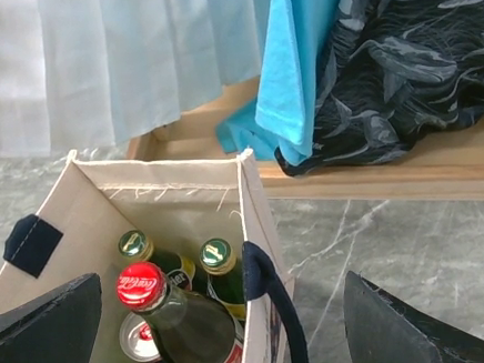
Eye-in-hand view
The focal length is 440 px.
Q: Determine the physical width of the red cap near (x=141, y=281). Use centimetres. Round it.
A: I'd say 3 cm.
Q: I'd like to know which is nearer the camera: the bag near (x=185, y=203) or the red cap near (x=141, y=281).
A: The red cap, it seems.
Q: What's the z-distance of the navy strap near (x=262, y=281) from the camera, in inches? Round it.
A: The camera is 10 in from the navy strap near (x=262, y=281).
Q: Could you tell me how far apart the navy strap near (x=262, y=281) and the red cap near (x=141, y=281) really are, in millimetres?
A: Around 70 mm.
